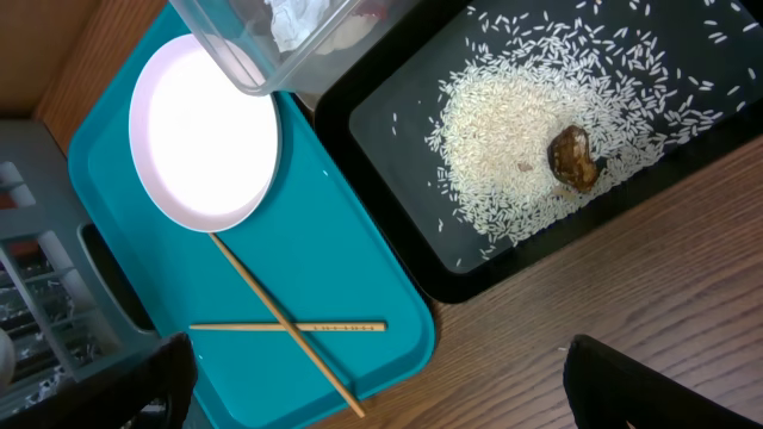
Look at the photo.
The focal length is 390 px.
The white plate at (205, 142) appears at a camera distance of 0.387 meters.
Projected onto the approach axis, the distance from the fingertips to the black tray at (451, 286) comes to 0.186 meters.
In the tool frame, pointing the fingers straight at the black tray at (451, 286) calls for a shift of 0.057 meters to the right and 0.111 meters down.
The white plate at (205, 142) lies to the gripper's left.
